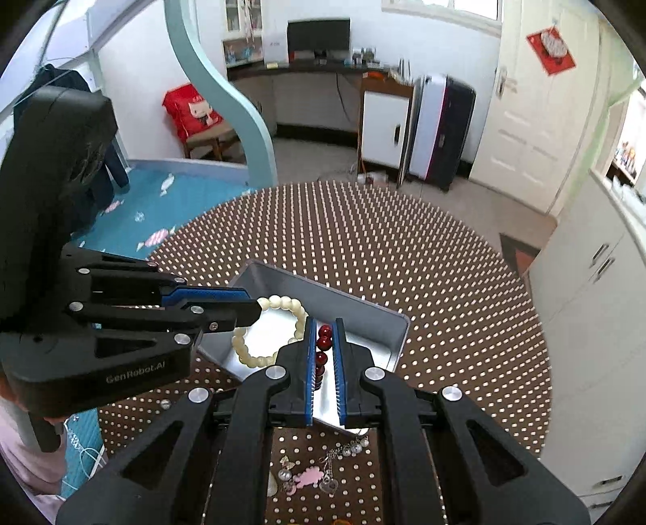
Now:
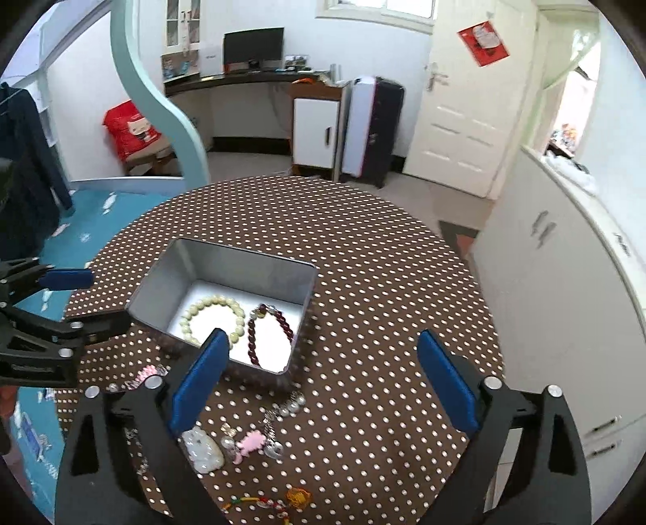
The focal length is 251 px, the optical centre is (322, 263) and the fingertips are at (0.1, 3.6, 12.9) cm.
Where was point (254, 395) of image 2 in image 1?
[319, 433]
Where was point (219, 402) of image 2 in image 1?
[283, 435]
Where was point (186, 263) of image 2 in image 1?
[257, 282]
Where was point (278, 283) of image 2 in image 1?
[356, 321]
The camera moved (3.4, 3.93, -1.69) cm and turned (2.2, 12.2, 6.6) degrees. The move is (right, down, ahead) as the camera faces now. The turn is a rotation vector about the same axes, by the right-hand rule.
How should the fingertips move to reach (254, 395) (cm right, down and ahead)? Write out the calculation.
In image 1: (319, 433)
Lens distortion: too large to triangulate
Depth by eye ≈ 18.2 cm
Right of the camera ≈ -5.6 cm
Down from the camera ≈ 11.0 cm
Offset = (right, down, depth) - fingertips = (-5.6, 11.0, 18.2) - (0.1, 3.6, 12.9) = (-5.7, 7.4, 5.3) cm
Between the fingers? no
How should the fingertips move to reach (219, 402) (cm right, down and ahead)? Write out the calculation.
In image 1: (283, 435)
Lens distortion: too large to triangulate
Depth by eye ≈ 17.4 cm
Right of the camera ≈ -8.6 cm
Down from the camera ≈ 11.6 cm
Offset = (right, down, depth) - fingertips = (-8.6, 11.6, 17.4) - (0.1, 3.6, 12.9) = (-8.7, 8.0, 4.5) cm
Between the fingers? no
